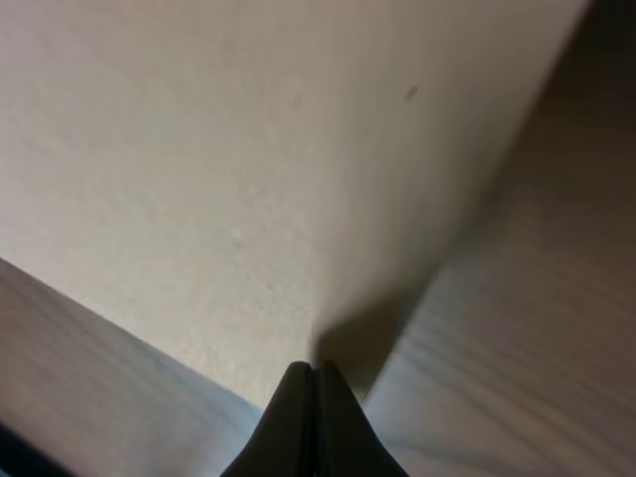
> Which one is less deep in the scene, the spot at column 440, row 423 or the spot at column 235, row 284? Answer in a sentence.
Measured from the camera, the closer of the spot at column 440, row 423 and the spot at column 235, row 284 is the spot at column 235, row 284.
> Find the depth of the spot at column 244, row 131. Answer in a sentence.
The spot at column 244, row 131 sits 9.6 centimetres from the camera.
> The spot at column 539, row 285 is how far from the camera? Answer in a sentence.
From where the picture was taken, the spot at column 539, row 285 is about 18.5 centimetres away.
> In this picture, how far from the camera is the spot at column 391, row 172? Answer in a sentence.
Looking through the camera, the spot at column 391, row 172 is about 9.4 centimetres away.
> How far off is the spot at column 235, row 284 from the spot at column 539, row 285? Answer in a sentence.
The direct distance between the spot at column 539, row 285 and the spot at column 235, row 284 works out to 14.0 centimetres.
